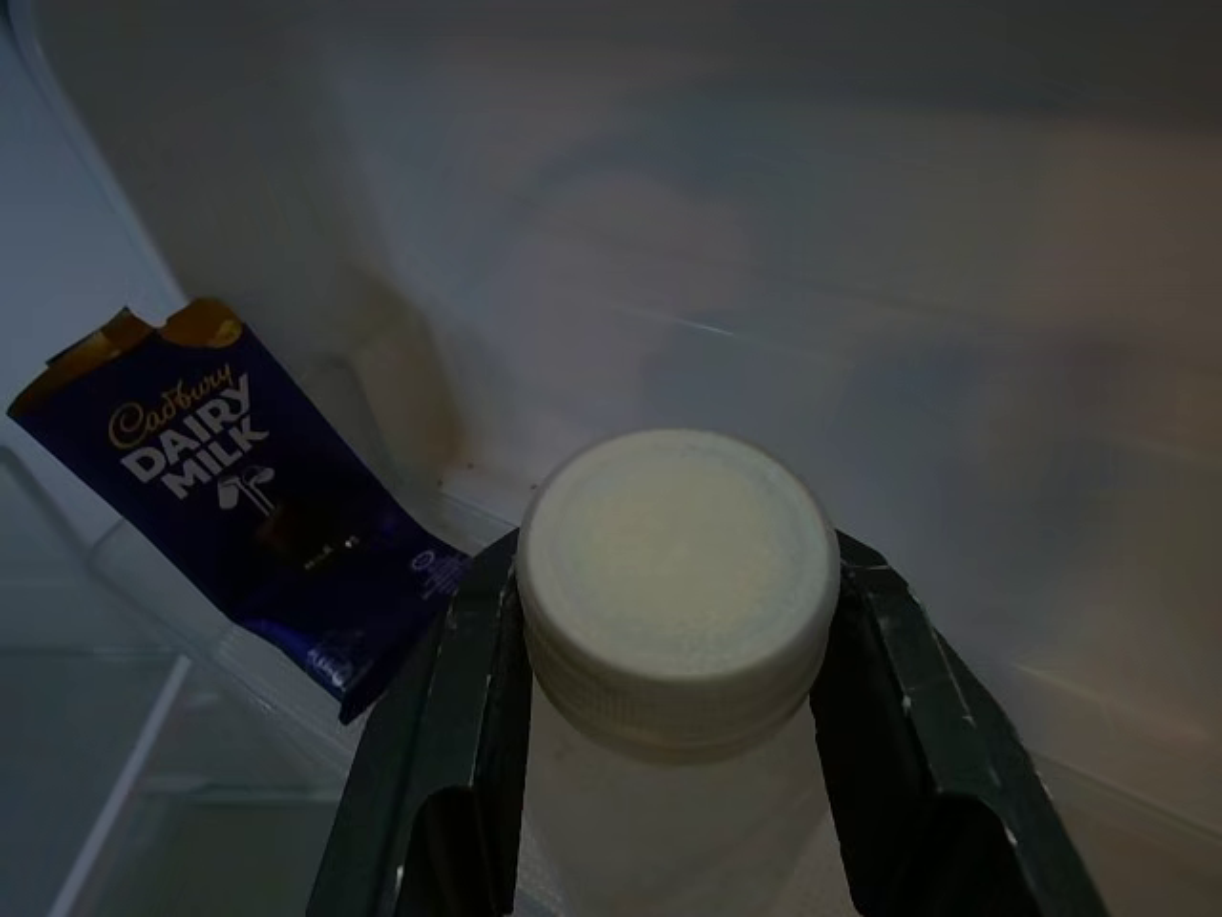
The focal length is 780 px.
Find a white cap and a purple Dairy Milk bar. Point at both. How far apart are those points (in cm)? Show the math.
White cap: at (680, 562), depth ≈ 8.3 cm
Purple Dairy Milk bar: at (176, 419), depth ≈ 15.9 cm
Gap in the image plane ≈ 9.9 cm
Depth gap = 15.9 − 8.3 = 7.6 cm
Distance = √(gap in the image plane² + depth gap²) = √(9.9² + 7.6²) = 12.5 cm
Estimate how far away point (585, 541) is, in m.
0.086
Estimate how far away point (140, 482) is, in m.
0.155
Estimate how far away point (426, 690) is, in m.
0.074
